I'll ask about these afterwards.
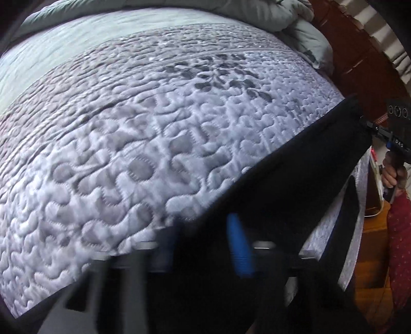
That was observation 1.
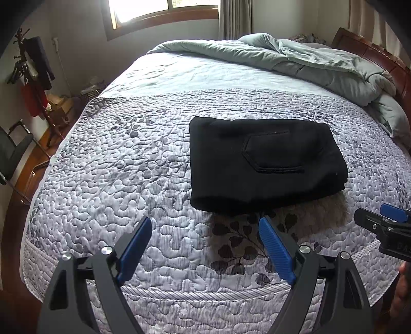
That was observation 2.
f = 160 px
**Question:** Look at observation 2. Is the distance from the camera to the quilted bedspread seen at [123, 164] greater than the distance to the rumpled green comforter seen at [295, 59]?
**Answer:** no

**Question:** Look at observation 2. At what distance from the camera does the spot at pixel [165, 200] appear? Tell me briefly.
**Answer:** About 10 inches from the camera.

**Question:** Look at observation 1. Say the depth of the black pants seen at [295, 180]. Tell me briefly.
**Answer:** Around 7 inches.

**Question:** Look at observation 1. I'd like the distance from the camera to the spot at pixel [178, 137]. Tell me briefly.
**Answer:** Maybe 6 inches.

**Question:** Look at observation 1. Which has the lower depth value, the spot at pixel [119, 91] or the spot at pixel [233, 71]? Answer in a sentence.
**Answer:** The spot at pixel [119, 91] is nearer the lens.

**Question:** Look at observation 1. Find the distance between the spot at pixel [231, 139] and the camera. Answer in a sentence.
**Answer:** The depth is 7 inches.

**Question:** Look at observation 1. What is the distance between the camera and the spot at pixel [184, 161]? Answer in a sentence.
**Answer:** It's about 6 inches away.

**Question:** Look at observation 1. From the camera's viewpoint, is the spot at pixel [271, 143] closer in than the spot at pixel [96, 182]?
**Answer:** no

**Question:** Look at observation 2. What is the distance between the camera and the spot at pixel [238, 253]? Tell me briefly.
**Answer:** About 8 inches from the camera.

